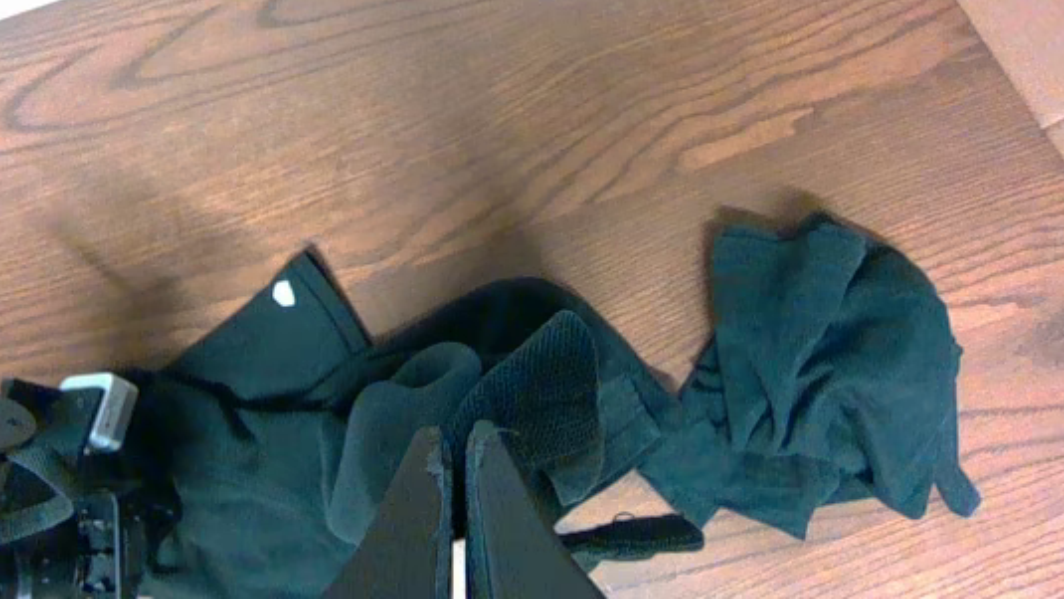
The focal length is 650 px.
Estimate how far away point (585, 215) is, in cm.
50.2
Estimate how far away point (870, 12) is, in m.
0.530
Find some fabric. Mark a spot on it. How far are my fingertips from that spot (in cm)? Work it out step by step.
Where the fingertips would meet: pixel (452, 474), depth: about 9.5 cm
Fabric: pixel (820, 428), depth: about 39.2 cm
Forward = object depth - fingertip depth = 39.2 - 9.5 = 29.7 cm
Right of the fingertips: about 22.5 cm
Down from the fingertips: about 8.2 cm
Straight-line distance = sqrt(forward^2 + right^2 + down^2) = sqrt(29.7^2 + 22.5^2 + 8.2^2) = 38.2 cm
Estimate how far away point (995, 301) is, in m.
0.465
